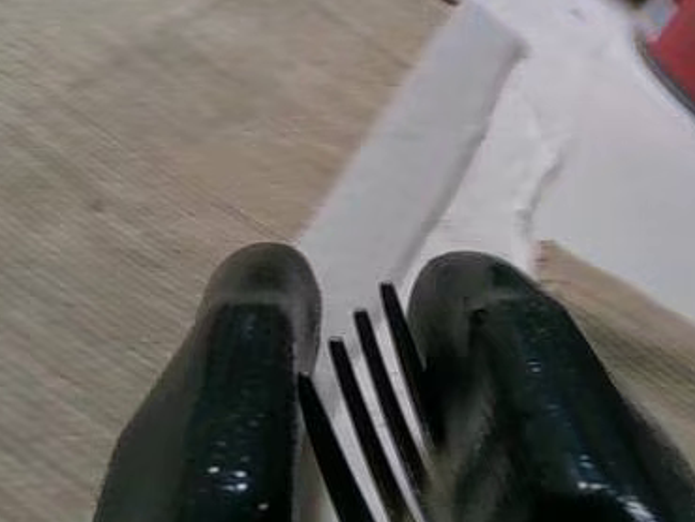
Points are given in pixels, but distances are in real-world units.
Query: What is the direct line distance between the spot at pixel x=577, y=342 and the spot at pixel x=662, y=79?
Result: about 0.217m
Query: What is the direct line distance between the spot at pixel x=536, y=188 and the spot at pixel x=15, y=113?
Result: about 0.115m
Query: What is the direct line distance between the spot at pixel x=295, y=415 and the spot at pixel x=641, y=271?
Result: about 0.122m
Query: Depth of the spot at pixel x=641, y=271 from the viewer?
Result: about 0.173m
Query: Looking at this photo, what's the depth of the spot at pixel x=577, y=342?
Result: about 0.076m
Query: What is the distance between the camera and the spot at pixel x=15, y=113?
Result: about 0.121m
